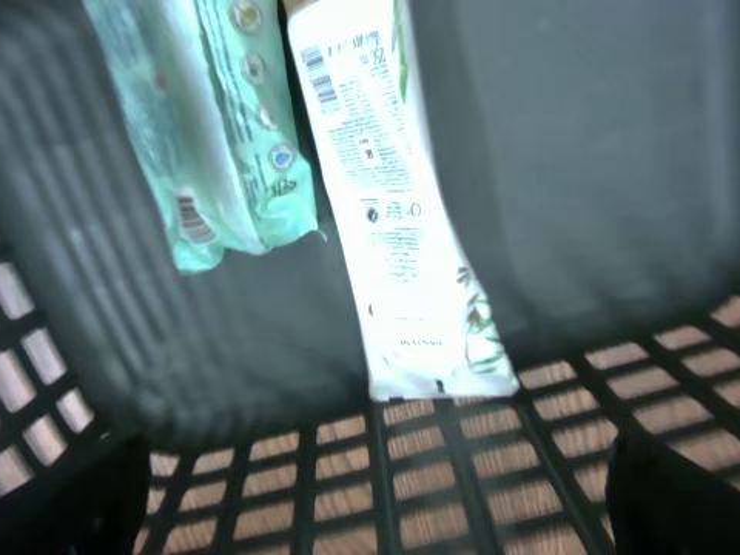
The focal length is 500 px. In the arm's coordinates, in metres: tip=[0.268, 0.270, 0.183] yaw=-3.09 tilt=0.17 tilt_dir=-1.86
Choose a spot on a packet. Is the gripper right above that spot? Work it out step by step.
Packet: at (193, 54)
Spot straight below the gripper: (351, 250)
Error right in the image ≈ -0.061 m
Error up in the image ≈ 0.085 m
Image right, in the arm's axes = (cos(yaw), sin(yaw)) = (cos(-3.09), sin(-3.09)) = (-0.999, -0.052)
Image up, in the arm's axes = (-sin(yaw), cos(yaw)) = (0.052, -0.999)
Move = error right × image right + error up × image up = -0.061 × (-0.999, -0.052) + 0.085 × (0.052, -0.999) = (0.065, -0.082) m
New position = tip + move = (0.268, 0.270) + (0.065, -0.082) = (0.333, 0.188) m
Distance to move = √(0.065² + (-0.082)²) = 0.105 m
Lined up (within 0.02 m)? 0.105 ≥ 0.02, so no
